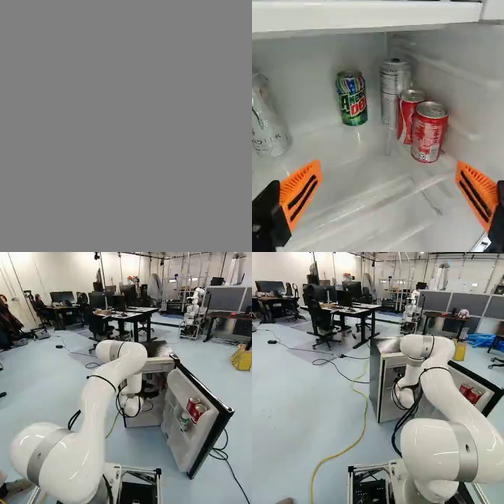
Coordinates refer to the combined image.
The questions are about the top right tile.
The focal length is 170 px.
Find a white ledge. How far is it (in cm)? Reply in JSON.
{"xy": [318, 15], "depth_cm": 10.6}
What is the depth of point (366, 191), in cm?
46.6
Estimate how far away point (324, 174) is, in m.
0.475
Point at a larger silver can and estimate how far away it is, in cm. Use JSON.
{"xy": [257, 115], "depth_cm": 27.6}
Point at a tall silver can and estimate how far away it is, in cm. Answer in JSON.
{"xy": [394, 92], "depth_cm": 34.6}
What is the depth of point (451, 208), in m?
0.368
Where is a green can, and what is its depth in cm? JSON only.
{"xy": [352, 99], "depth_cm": 36.9}
